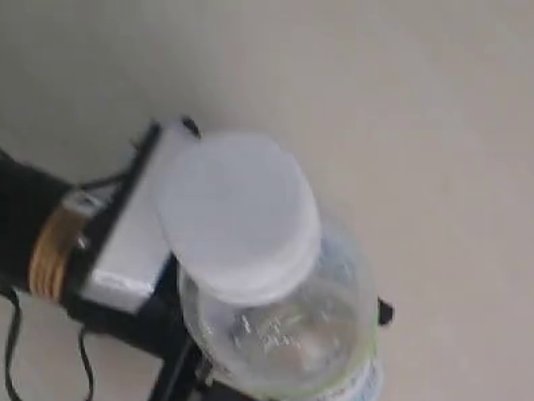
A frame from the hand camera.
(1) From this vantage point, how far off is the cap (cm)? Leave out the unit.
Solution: 16.2
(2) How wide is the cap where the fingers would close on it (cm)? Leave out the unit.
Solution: 3.7
